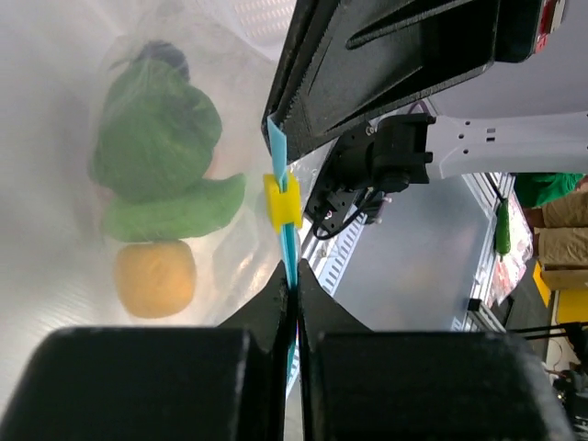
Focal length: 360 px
Query: quick check: pixel <359, 147> or the zipper near <287, 248> closer to cam? Tell me briefly.
Result: The zipper near <287, 248>.
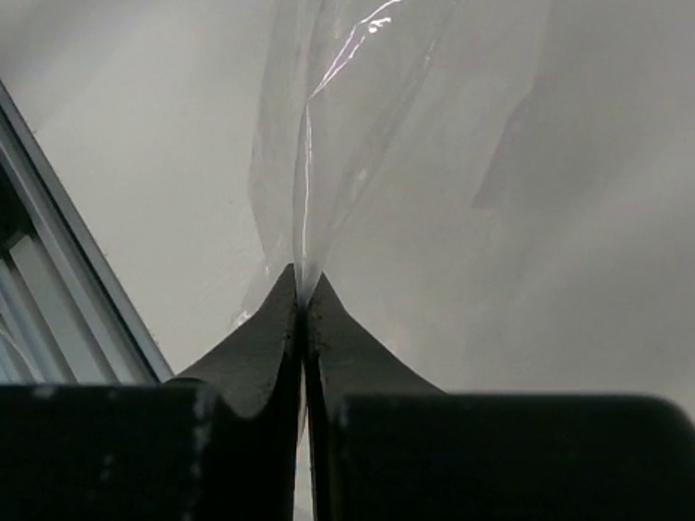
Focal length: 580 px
Query: quick check: pixel <503, 262> or pixel <206, 199> closer to cam? Tell me briefly.
Result: Pixel <503, 262>.
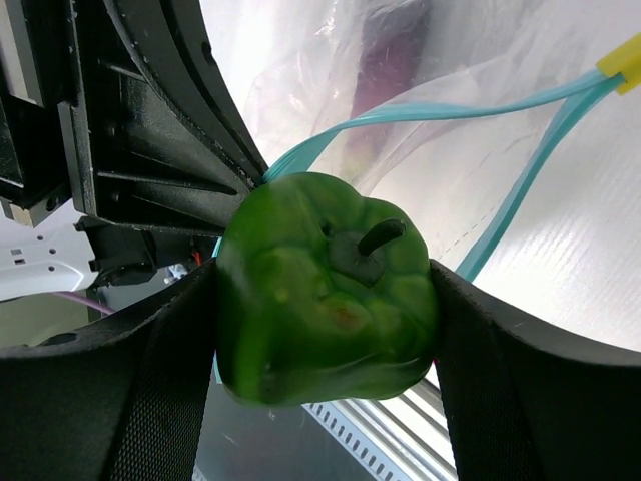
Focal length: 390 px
Query: quick check: pixel <451, 419> or pixel <497, 363> closer to cam? Tell me briefly.
Result: Pixel <497, 363>.
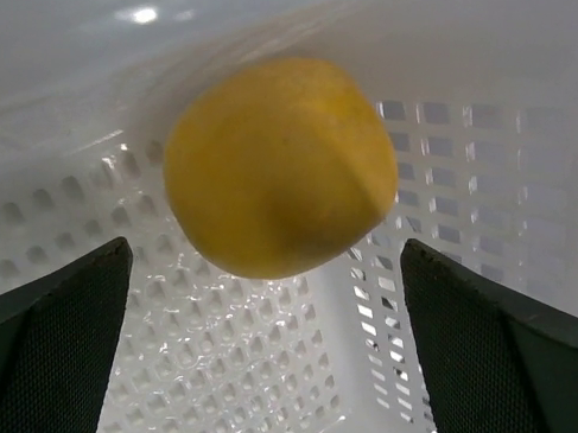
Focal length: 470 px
Query: quick check: the white perforated basket near <236, 409> or pixel <571, 341> closer to cam? Tell me briefly.
Result: Pixel <571, 341>.
